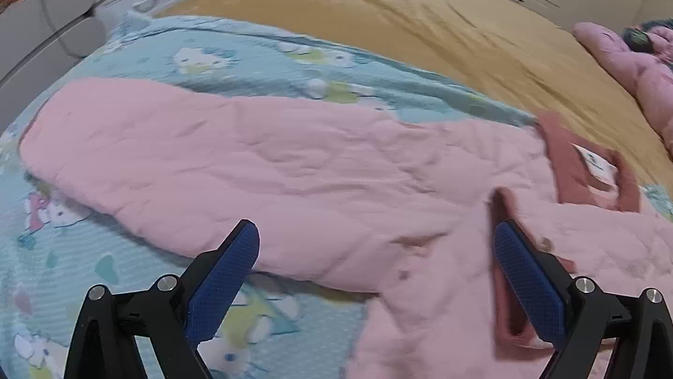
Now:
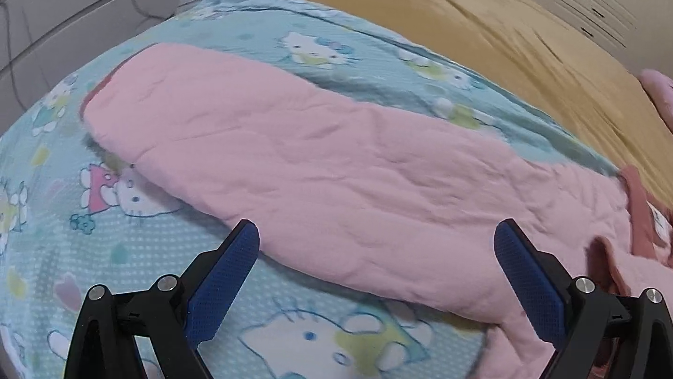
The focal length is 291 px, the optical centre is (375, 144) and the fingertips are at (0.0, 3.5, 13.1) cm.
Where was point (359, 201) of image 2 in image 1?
[220, 184]
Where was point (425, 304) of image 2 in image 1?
[277, 274]
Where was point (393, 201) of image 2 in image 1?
[249, 180]
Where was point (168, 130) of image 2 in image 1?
[74, 150]
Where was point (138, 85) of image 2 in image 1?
[54, 119]
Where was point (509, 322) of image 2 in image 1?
[385, 291]
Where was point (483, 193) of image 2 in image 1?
[342, 160]
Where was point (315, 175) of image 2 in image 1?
[184, 167]
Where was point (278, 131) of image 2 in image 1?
[155, 135]
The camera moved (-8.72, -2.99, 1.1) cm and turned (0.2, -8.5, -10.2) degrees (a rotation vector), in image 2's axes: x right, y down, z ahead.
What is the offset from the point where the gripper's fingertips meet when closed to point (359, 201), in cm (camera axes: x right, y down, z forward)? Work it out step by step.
Same point in image 1: (220, 184)
Lens distortion: too large to triangulate
Depth ~ 20.9 cm
Right of the camera = (x - centre x) * depth / focal length = (359 - 375) * 20.9 / 291 = -1.1 cm
Down from the camera = (y - centre y) * depth / focal length = (201 - 144) * 20.9 / 291 = 4.1 cm
From the fingertips = (right, down, depth) - fingertips = (-1.1, 4.1, 20.9) - (0.0, 3.5, 13.1) = (-1.1, 0.6, 7.8) cm
Between the fingers? no
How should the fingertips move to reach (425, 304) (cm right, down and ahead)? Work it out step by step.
Same point in image 1: (277, 274)
Lens distortion: too large to triangulate
Depth ~ 17.7 cm
Right of the camera ~ 3.5 cm
Down from the camera ~ 11.1 cm
From the fingertips = (right, down, depth) - fingertips = (3.5, 11.1, 17.7) - (0.0, 3.5, 13.1) = (3.5, 7.6, 4.6) cm
Between the fingers? no
